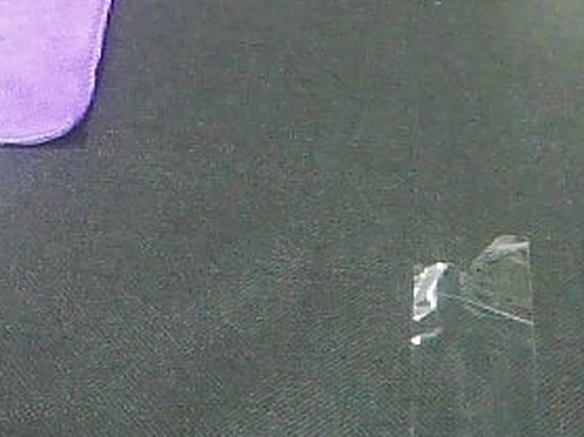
* **sensor-to-point column 511, row 64 distance:** 0.45 m
* **point column 135, row 190 distance from viewpoint:** 0.41 m
* **farther of point column 106, row 309 and point column 225, row 17:** point column 225, row 17
* **front-most of point column 265, row 423, point column 230, row 175:** point column 265, row 423
* **point column 372, row 221 distance from viewpoint:** 0.40 m
* **distance point column 372, row 221 to point column 230, row 175:** 0.06 m
